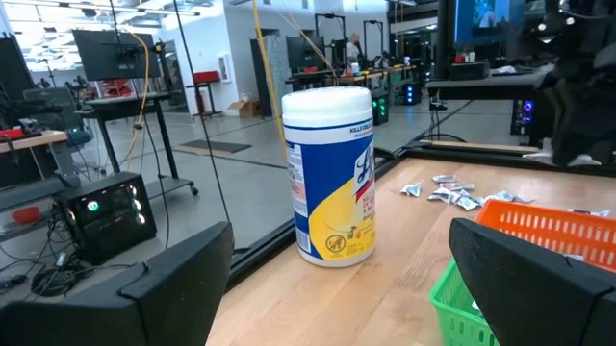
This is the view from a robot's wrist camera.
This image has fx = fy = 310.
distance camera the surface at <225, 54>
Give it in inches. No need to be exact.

approx. 198 in

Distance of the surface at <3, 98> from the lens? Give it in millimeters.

approx. 1537 mm

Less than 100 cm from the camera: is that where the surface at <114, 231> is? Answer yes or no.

no

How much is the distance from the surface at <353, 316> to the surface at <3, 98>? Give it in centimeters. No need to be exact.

approx. 206 cm

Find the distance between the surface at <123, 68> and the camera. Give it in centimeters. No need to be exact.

approx. 187 cm

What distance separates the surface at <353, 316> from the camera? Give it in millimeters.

approx. 314 mm

